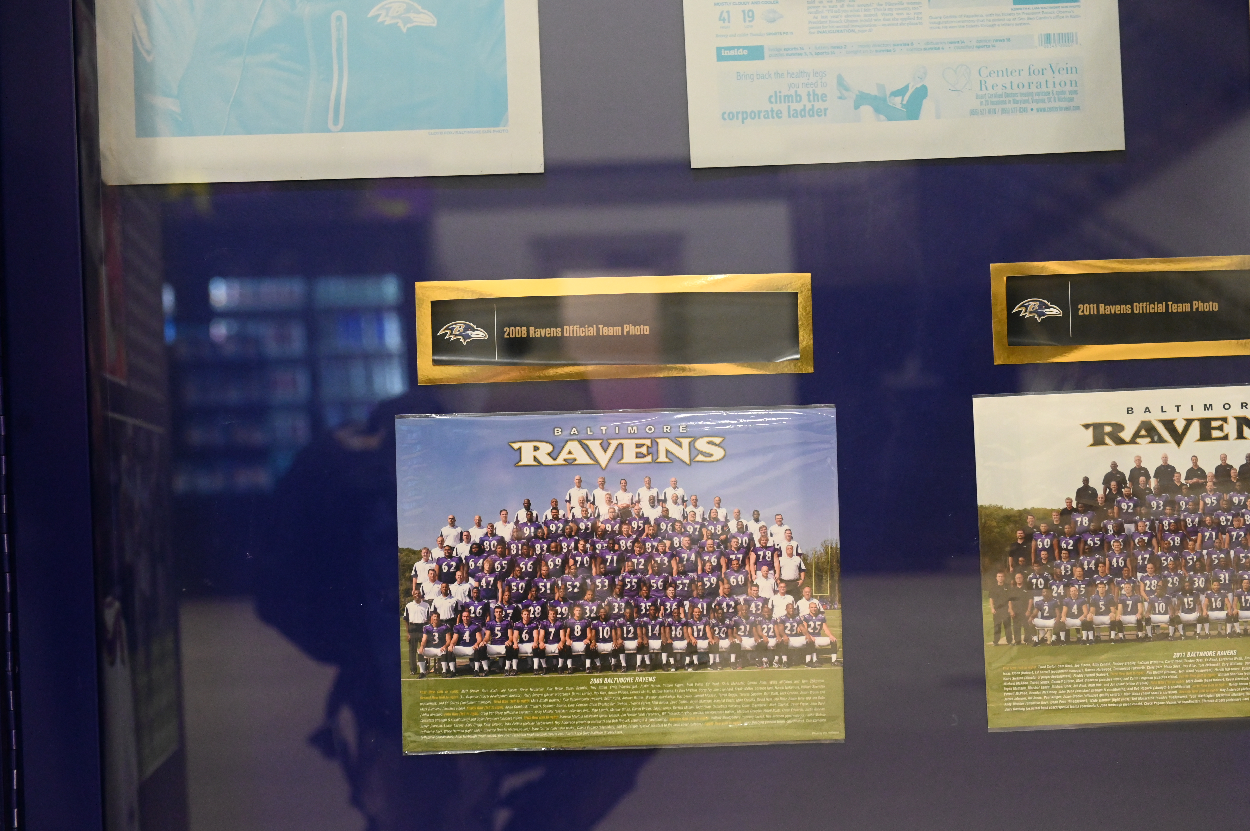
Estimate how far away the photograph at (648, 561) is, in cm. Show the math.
Edges: (400, 581), (839, 581)
Actual span ≈ 28.6 cm
Apparent span = 839 - 400 = 439 px
Focal length ≈ 2430 px
Depth = focal length * actual span / apparent span = 2430 * 28.6 / 439 = 158.3 cm
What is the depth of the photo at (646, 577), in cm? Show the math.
Edges: (400, 577), (838, 577)
Actual span ≈ 28.5 cm
Apparent span = 838 - 400 = 438 px
Depth = focal length * actual span / apparent span = 2430 * 28.5 / 438 = 158.1 cm
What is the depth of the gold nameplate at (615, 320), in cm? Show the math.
Edges: (416, 333), (811, 323)
Actual span ≈ 25.7 cm
Apparent span = sqrt((811 - 416)^2 + (333 - 323)^2) = 395 px
Depth = focal length * actual span / apparent span = 2430 * 25.7 / 395 = 158.1 cm
